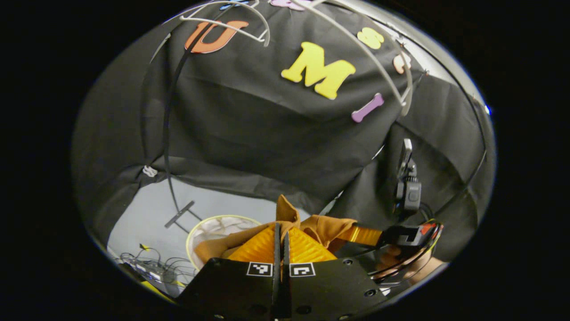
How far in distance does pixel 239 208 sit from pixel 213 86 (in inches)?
42.17

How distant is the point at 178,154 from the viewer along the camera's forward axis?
90.0cm

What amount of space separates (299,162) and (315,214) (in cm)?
52.7

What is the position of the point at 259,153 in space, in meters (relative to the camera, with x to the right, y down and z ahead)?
(-0.155, -0.073, 0.884)

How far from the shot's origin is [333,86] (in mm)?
627

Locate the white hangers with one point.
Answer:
[383,66]

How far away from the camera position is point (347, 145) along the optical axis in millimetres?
755

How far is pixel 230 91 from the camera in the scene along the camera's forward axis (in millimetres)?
637

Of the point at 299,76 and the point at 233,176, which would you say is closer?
the point at 299,76

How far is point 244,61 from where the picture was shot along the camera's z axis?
0.522 meters

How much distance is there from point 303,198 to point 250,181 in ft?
1.427

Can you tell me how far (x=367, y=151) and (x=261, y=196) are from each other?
882 millimetres

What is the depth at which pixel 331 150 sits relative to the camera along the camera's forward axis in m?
0.789

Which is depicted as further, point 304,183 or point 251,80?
point 304,183

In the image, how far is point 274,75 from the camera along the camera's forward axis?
612 millimetres

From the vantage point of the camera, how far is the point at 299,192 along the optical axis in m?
1.014

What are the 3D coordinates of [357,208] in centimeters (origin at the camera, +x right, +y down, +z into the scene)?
(50.3, 35.0, 84.0)

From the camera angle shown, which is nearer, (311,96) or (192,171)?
(311,96)
